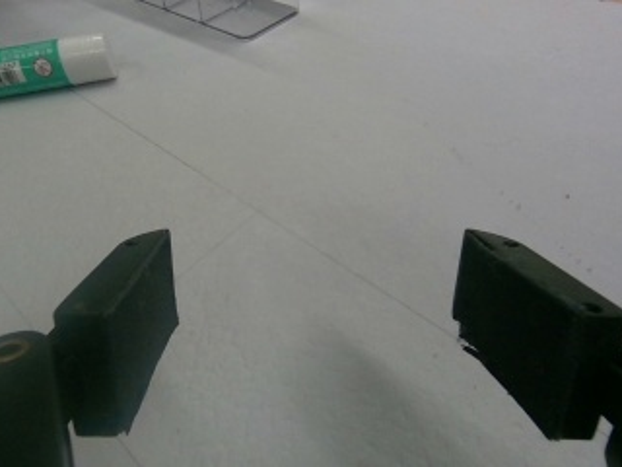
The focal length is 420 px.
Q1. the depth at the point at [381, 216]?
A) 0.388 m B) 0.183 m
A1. B

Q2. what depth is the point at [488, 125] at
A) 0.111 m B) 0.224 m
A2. B

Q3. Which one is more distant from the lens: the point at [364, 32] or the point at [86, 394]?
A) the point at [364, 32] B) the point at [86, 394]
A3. A

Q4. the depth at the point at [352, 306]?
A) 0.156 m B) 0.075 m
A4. A

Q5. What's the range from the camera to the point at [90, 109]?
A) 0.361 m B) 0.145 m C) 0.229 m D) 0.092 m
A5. C

